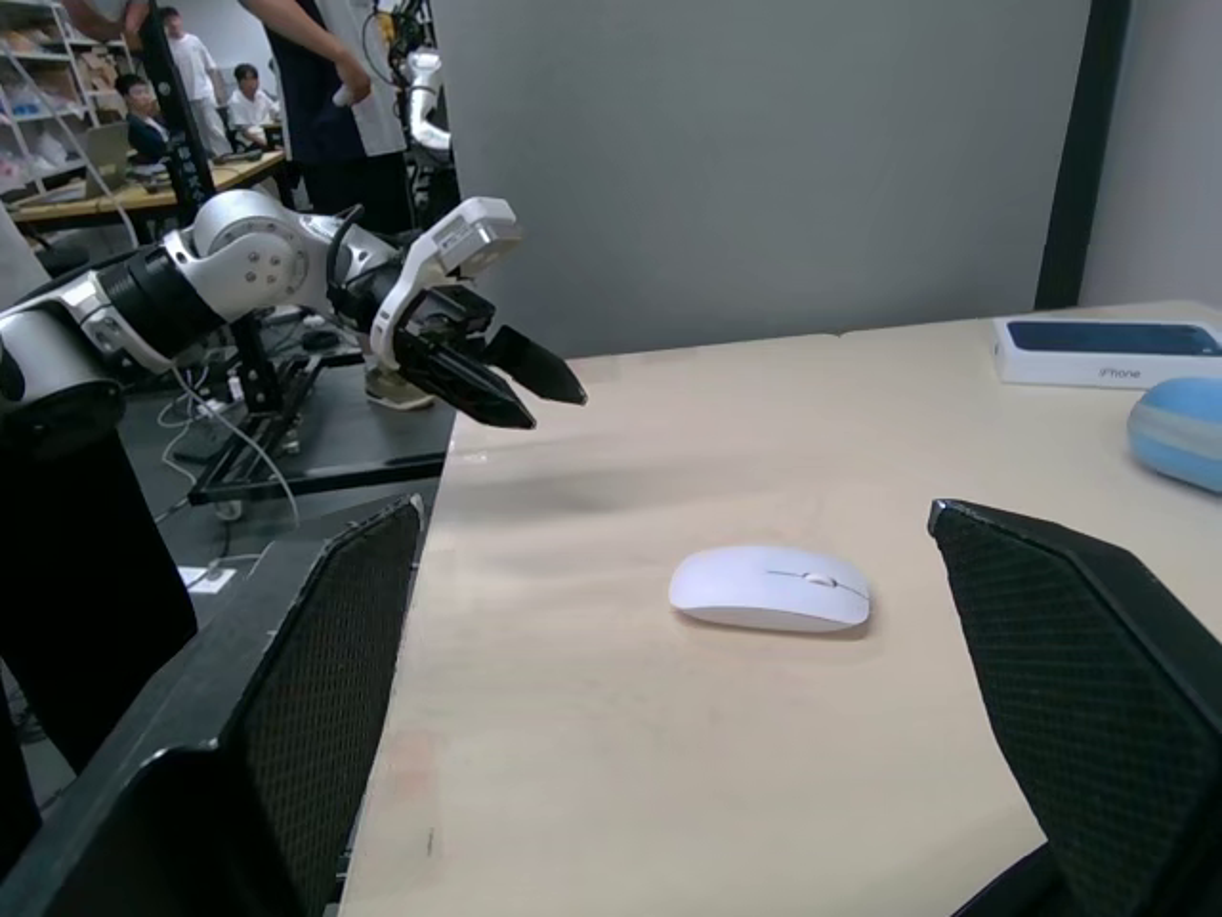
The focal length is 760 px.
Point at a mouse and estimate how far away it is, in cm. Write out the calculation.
Pixel: (757, 587)
Edge pixels: (673, 580), (867, 595)
Size in pixels = √((867 − 673)² + (595 − 580)²) = 195 px
Physical size ≈ 10.5 cm
Distance from the camera = focal length × physical size ÷ size in pixels = 760 × 10.5 ÷ 195 = 40.9 cm
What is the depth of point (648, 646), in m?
0.389
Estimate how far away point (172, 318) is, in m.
0.425
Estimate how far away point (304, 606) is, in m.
0.068
